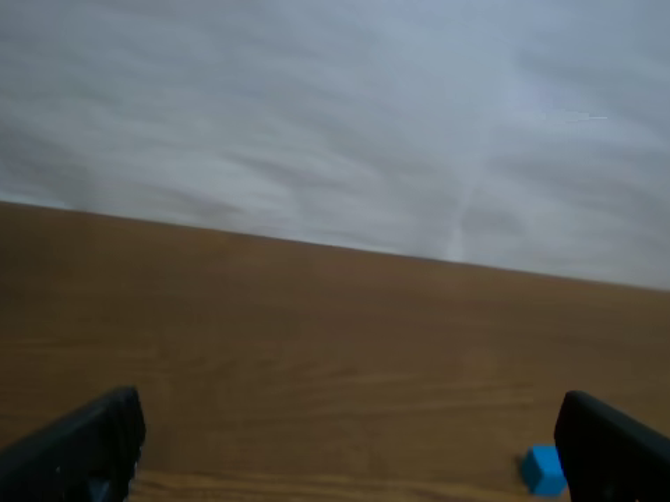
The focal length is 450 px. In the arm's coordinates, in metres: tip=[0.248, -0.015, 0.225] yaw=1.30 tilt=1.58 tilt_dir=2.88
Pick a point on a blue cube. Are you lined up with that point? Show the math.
Blue cube: at (543, 472)
Going straight down, the gripper lands: below the picture
Offset right in the picture: about 0.190 m
Offset up in the picture: about 0.183 m
Picture right, in the arm's axes = (cos(yaw), sin(yaw)) = (cos(1.30), sin(1.30)) = (0.267, 0.964)
Picture up, in the arm's axes = (-sin(yaw), cos(yaw)) = (-0.964, 0.267)
Move = offset right * picture right + offset up * picture up = 0.190 * (0.267, 0.964) + 0.183 * (-0.964, 0.267) = (-0.126, 0.232) m
Target = tip + move = (0.248, -0.015) + (-0.126, 0.232) = (0.122, 0.217) m
Distance to move = sqrt((-0.126)^2 + 0.232^2) = 0.264 m
Lined up (within 0.02 m)? 0.264 >= 0.02, so no
